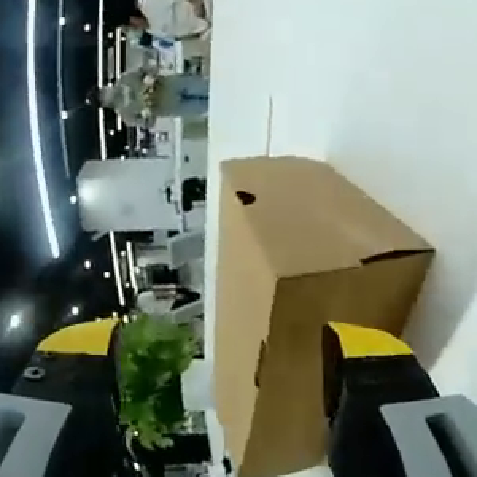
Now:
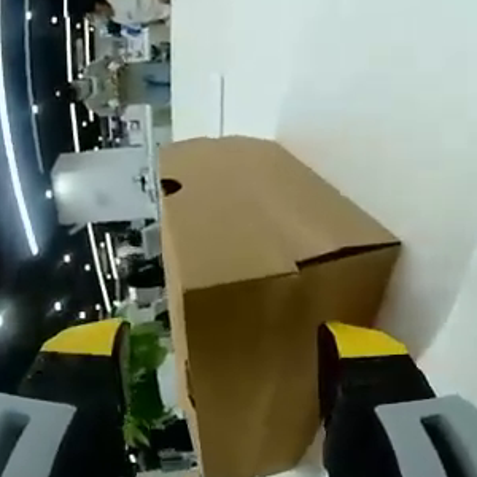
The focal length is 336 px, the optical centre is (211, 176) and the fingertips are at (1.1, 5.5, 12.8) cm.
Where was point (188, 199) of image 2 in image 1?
[262, 210]
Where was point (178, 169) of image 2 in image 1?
[250, 183]
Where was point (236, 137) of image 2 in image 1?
[292, 157]
